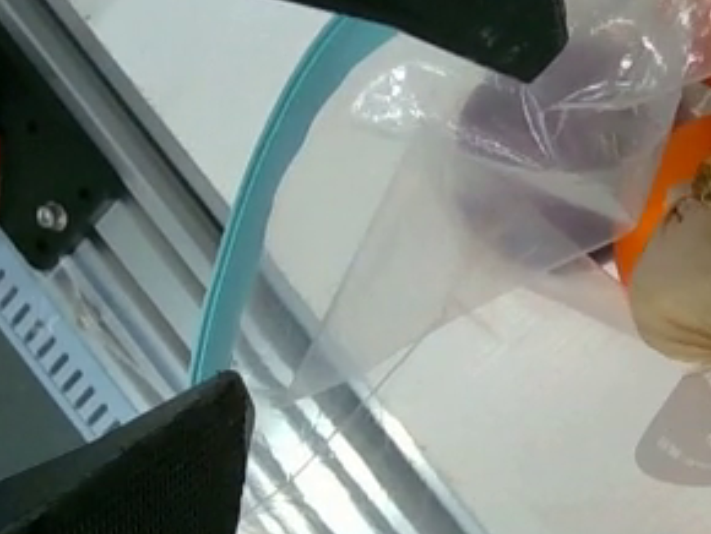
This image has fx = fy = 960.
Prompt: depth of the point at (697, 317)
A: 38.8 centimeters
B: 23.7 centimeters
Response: B

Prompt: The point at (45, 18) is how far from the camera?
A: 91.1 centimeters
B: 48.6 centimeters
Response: B

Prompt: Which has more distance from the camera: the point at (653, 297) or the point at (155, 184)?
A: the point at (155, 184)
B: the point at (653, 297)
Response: A

